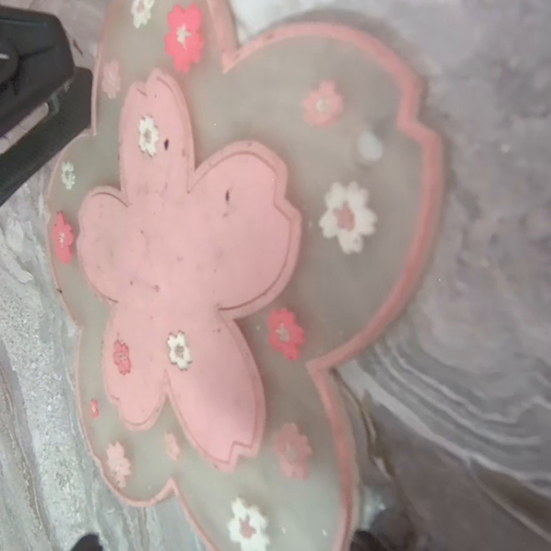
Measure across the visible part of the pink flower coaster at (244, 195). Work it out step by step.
Physical size ≈ 12.7 cm
Opposite edges: (163, 498), (292, 25)
Apparent size = √((292 - 163)² + (498 - 25)²) = 490 px
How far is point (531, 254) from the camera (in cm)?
7.0
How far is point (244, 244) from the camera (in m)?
0.112
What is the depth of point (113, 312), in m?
0.159
